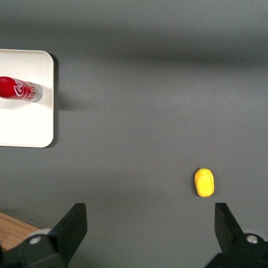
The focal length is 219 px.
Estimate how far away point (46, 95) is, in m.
0.597
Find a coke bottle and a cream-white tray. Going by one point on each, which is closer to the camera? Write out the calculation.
Coke bottle: at (12, 89), depth ≈ 48.1 cm
Cream-white tray: at (17, 129), depth ≈ 60.4 cm
Depths: 48.1 < 60.4
Closer to the camera: coke bottle
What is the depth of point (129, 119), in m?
0.605
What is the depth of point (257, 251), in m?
0.087
